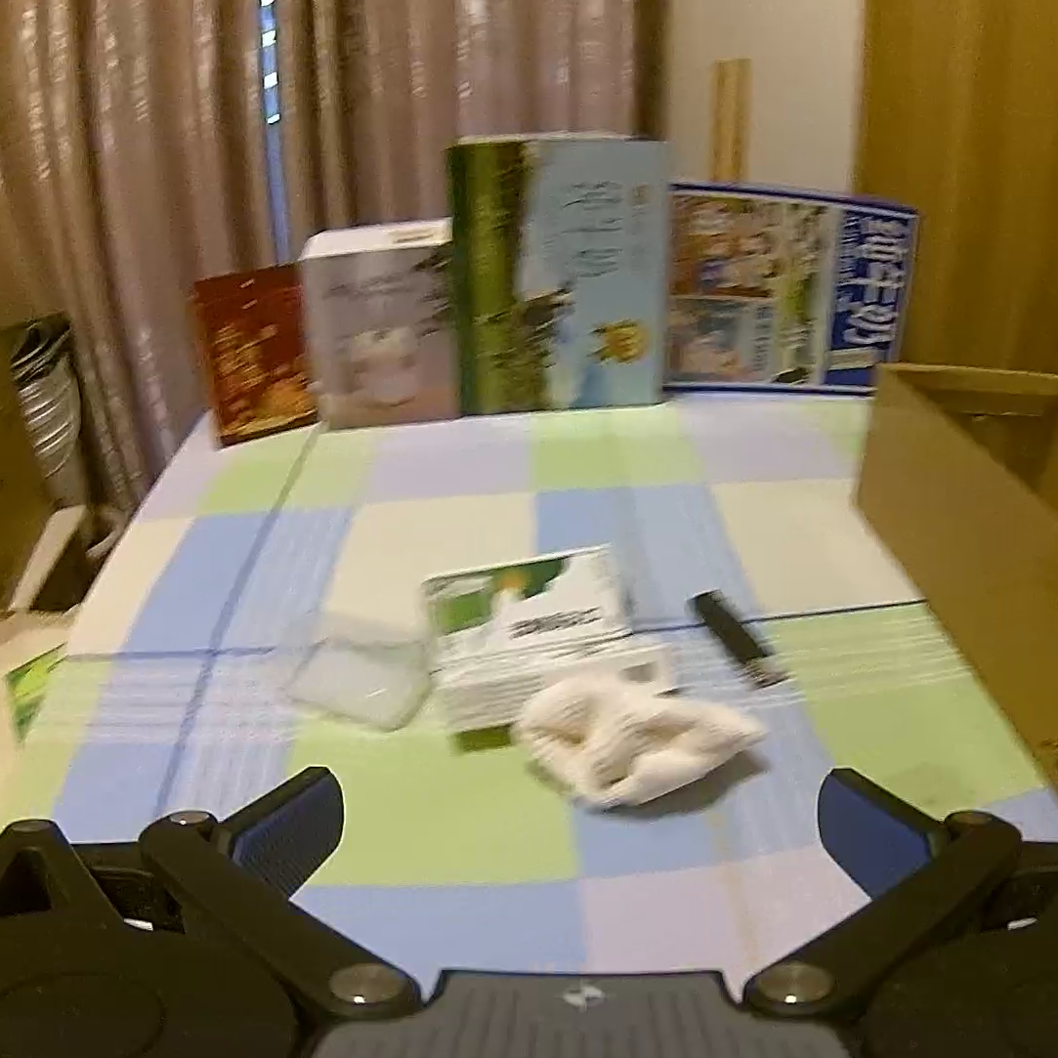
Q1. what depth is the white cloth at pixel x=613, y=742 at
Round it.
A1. 33 cm

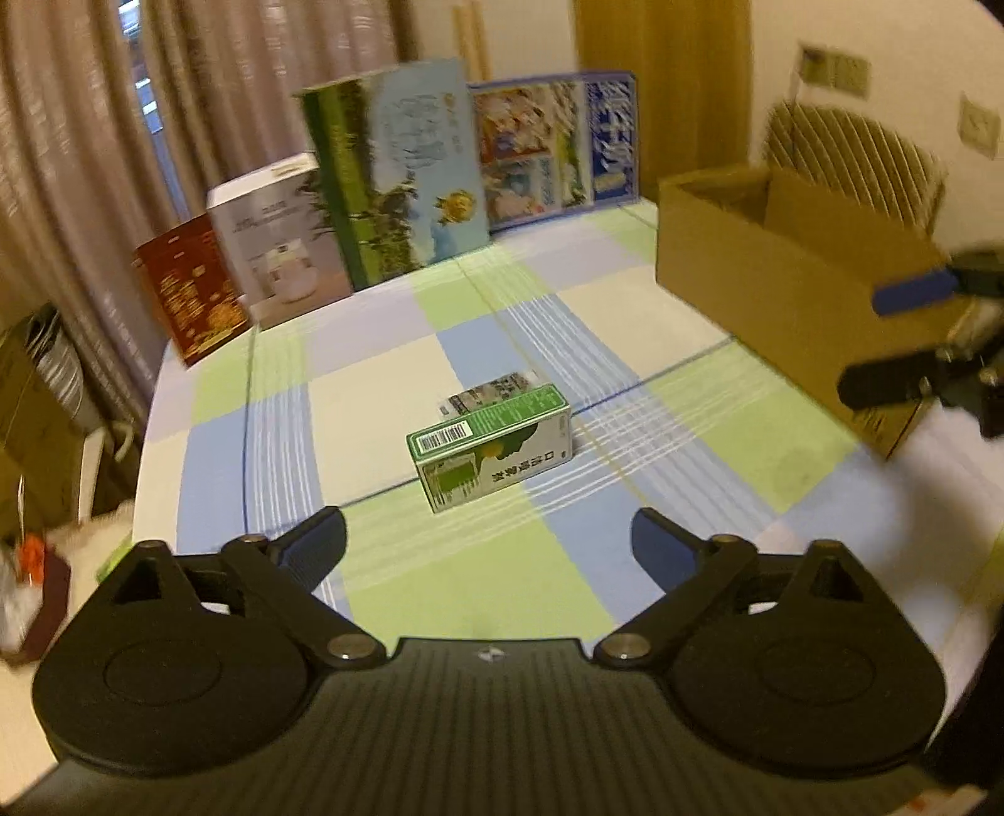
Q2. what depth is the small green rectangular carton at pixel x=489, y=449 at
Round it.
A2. 32 cm

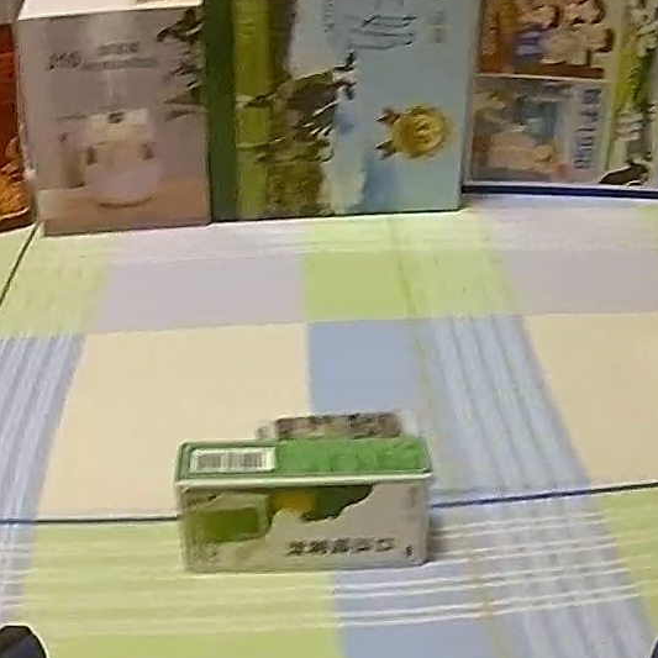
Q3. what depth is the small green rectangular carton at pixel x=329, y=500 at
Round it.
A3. 42 cm

